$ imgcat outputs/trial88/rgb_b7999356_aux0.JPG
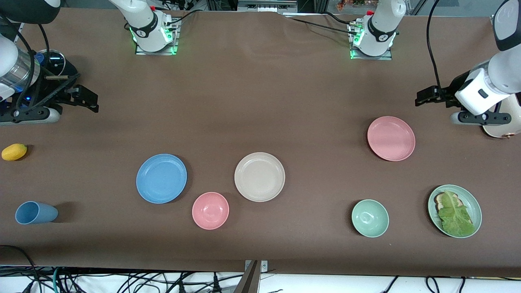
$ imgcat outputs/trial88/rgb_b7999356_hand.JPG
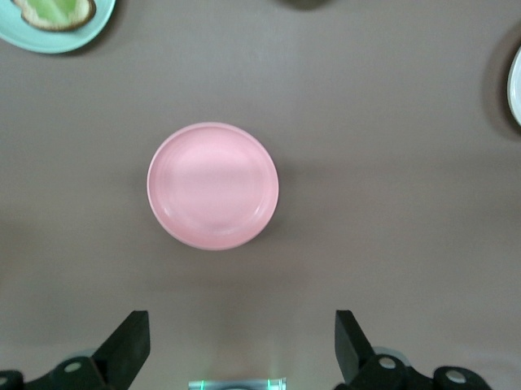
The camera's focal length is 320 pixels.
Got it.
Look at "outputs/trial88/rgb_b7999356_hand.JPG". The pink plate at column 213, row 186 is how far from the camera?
49.4 cm
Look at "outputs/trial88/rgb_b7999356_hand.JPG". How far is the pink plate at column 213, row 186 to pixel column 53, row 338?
41.2 cm
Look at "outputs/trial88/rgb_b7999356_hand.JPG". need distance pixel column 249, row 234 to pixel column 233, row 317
17.6 cm
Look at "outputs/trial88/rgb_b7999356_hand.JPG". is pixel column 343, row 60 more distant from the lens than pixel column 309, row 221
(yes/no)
no
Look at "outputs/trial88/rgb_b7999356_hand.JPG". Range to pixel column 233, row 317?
57.2 cm
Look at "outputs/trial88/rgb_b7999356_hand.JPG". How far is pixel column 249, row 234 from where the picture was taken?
50.5 cm
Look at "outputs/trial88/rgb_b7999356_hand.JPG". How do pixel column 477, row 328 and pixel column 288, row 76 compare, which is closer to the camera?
pixel column 288, row 76
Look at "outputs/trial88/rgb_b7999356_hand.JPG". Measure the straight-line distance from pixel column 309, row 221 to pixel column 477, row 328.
41.6 cm
